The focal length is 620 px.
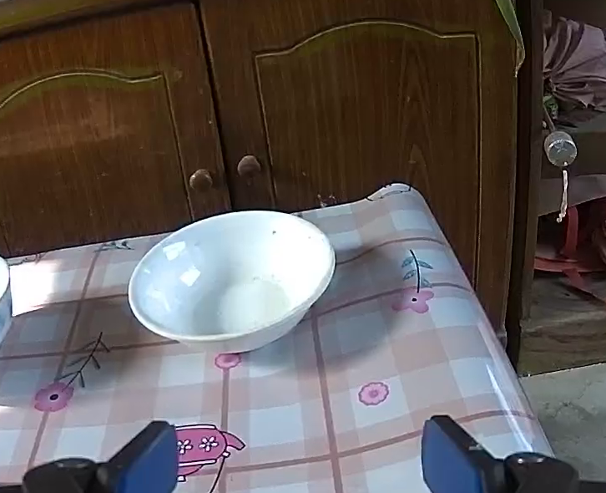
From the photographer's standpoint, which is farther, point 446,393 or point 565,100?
point 565,100

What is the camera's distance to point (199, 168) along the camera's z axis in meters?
0.759

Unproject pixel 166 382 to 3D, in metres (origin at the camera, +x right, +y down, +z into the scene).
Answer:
(-0.097, 0.096, 0.430)

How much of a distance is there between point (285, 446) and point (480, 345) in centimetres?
14.6

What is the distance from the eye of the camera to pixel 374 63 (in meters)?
0.709

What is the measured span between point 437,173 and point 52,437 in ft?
1.868

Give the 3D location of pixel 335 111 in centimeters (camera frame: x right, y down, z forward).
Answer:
(3.8, -16.2, 73.6)

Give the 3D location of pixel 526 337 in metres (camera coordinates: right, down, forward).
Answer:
(0.360, 0.144, 0.952)

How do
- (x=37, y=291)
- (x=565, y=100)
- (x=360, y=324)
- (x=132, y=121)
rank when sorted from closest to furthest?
(x=360, y=324) < (x=37, y=291) < (x=132, y=121) < (x=565, y=100)

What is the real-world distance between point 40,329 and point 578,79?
32.11 inches

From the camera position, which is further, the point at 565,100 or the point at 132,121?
the point at 565,100

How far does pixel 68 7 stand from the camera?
2.107 ft

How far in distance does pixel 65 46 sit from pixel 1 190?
0.706ft

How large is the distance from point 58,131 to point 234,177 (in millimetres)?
230

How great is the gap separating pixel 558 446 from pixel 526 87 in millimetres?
520

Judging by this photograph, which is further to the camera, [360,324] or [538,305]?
[538,305]

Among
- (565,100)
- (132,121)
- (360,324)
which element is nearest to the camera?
(360,324)

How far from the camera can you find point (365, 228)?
555 millimetres

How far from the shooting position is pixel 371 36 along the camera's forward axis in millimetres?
693

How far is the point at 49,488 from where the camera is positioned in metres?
0.078

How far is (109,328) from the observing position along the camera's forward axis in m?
0.491

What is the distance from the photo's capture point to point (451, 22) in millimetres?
687

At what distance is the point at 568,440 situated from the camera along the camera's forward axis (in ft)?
2.788
